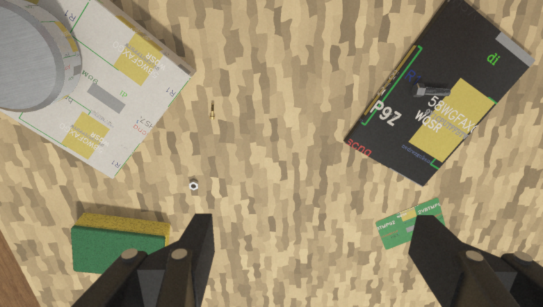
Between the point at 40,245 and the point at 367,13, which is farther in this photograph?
the point at 40,245

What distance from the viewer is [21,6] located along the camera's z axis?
0.223m

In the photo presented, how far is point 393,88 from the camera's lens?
319 millimetres

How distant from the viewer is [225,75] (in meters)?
0.310

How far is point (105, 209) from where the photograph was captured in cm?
36.6

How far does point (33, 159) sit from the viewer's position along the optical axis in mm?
334

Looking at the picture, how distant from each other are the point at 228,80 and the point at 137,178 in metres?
0.158

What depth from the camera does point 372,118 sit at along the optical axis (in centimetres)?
33.1

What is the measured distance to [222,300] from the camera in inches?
17.49

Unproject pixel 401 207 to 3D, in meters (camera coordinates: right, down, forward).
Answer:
(0.168, 0.070, 0.395)

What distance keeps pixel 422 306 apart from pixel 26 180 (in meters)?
0.571

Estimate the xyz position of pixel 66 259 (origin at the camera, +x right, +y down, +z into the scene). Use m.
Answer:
(-0.266, 0.138, 0.394)

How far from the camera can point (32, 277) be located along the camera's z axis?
40.2 centimetres

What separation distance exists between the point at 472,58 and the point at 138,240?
1.347 ft

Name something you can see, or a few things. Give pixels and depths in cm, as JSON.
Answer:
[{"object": "box", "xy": [109, 86], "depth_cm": 27.7}, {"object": "book", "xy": [435, 120], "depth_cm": 33.7}, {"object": "card", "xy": [404, 222], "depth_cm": 40.5}, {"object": "bolt", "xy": [212, 112], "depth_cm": 32.1}, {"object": "sponge", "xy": [112, 239], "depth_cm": 34.8}, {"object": "can", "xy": [34, 57], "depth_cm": 23.1}]

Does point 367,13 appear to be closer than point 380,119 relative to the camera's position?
Yes

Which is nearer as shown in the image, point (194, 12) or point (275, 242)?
point (194, 12)

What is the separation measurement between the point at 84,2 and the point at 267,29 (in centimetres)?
15.5
